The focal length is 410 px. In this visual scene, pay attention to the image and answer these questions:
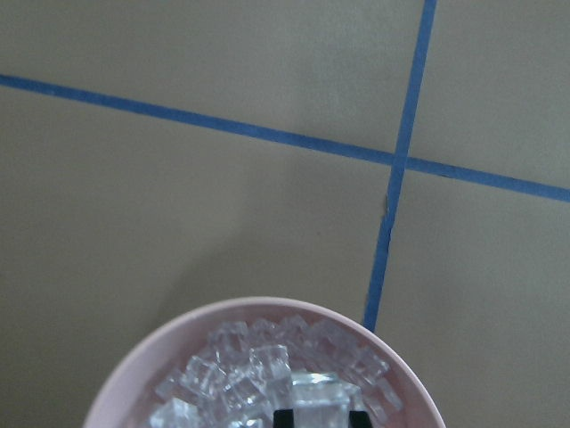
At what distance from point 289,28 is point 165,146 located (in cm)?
15.1

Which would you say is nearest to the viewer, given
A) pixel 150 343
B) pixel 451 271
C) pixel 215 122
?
pixel 150 343

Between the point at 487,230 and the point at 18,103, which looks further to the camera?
the point at 18,103

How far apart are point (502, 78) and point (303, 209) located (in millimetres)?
203

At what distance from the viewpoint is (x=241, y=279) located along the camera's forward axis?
334 millimetres

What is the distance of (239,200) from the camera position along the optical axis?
13.52 inches

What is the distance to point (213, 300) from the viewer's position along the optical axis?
33.3 cm

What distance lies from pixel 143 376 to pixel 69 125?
0.233 m

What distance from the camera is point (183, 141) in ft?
1.155

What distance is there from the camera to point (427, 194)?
0.338m

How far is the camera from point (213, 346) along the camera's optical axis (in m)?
0.267

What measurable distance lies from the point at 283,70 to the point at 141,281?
0.705 feet

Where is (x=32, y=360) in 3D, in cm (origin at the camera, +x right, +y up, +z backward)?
(-20.5, -12.0, -33.2)

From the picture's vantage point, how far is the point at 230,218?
0.341 m

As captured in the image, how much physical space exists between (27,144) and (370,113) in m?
0.297

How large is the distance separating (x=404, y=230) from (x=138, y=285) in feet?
0.728

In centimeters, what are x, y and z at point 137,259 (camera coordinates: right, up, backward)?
(-12.2, -3.9, -34.0)

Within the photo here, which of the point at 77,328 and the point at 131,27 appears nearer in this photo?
the point at 77,328

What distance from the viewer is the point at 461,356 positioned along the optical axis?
319 mm

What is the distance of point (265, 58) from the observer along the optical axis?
360 mm

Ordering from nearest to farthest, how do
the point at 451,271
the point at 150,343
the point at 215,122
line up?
the point at 150,343 < the point at 451,271 < the point at 215,122

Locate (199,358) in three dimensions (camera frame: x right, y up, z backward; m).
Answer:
(-0.056, -0.094, -0.265)

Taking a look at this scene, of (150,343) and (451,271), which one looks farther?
(451,271)
